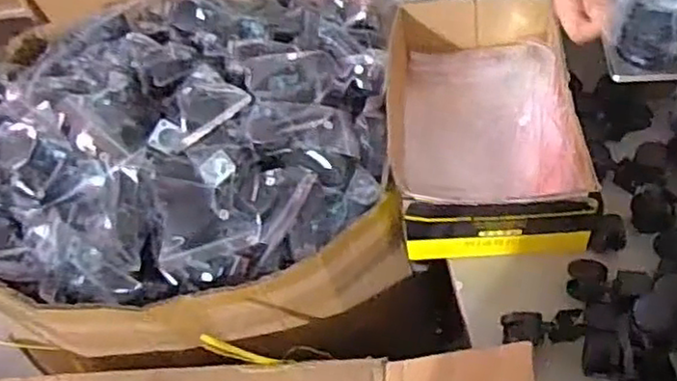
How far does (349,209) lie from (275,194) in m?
0.082

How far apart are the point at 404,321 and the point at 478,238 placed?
0.300 metres

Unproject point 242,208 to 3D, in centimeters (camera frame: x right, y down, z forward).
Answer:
(-9.5, 2.1, 77.4)

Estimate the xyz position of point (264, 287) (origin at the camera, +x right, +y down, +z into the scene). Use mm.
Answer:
(-71, 102, 745)

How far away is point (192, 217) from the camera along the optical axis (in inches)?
29.88

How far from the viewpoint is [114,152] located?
832 mm

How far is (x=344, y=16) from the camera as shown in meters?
0.986

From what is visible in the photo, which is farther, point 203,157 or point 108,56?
point 108,56

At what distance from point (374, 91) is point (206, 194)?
0.786 ft

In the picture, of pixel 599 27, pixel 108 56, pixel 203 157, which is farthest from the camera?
pixel 108 56

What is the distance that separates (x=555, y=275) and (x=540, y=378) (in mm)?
120

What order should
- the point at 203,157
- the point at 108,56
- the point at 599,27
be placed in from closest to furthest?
the point at 599,27, the point at 203,157, the point at 108,56

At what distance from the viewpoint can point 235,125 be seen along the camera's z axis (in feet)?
2.720

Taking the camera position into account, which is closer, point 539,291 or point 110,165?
point 539,291

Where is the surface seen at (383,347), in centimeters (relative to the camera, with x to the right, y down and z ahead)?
(7.0, 23.0, 100.4)

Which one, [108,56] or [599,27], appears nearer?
[599,27]

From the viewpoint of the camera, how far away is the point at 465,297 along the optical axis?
2.441 ft

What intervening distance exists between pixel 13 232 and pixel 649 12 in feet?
2.539

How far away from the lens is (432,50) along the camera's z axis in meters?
0.946

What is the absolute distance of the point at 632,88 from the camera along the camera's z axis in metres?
0.827

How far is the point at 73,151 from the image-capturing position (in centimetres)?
84.9

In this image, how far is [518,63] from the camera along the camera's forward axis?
2.977 ft

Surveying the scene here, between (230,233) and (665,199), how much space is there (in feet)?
1.616
